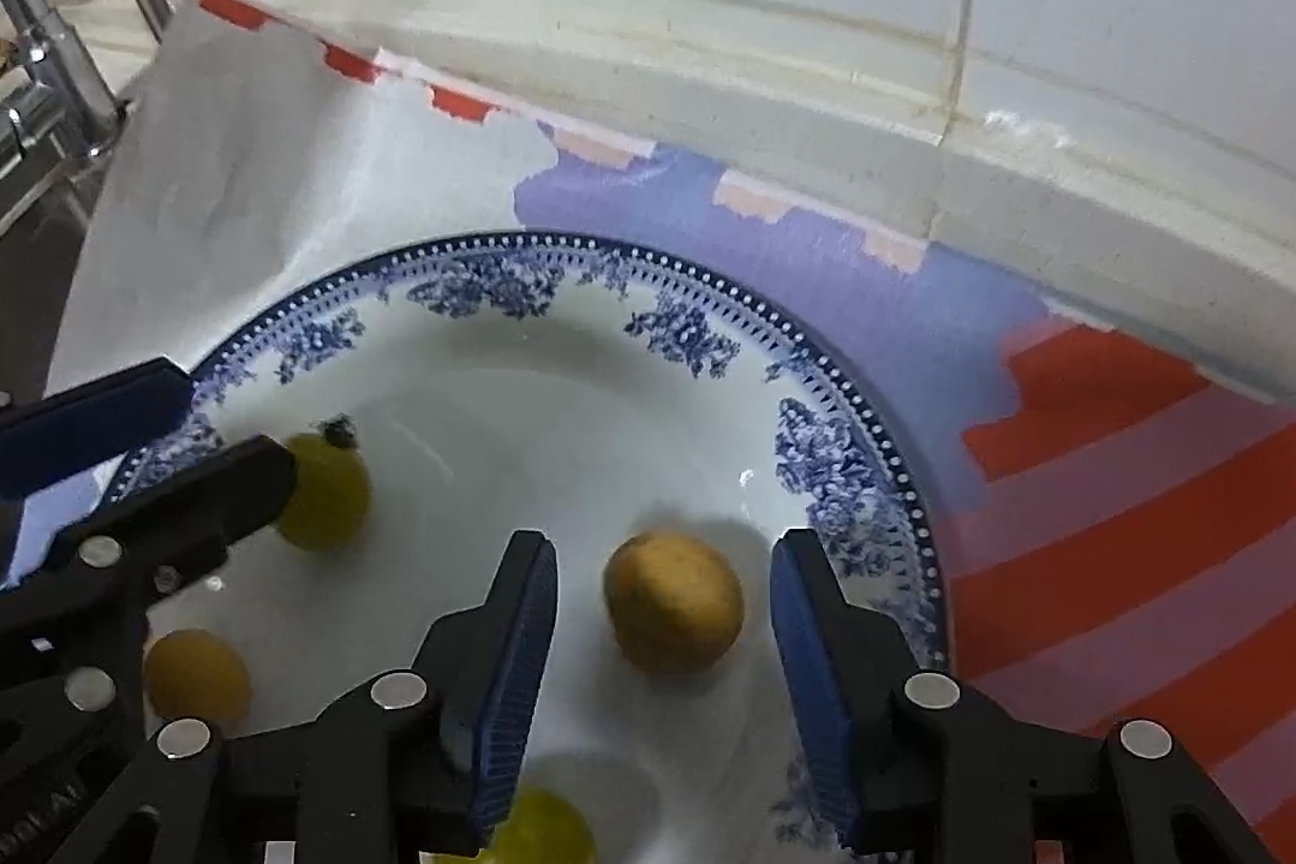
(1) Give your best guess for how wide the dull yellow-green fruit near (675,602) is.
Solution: It's about 0.9 inches across.
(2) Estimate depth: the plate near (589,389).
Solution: Its depth is about 7.1 inches.
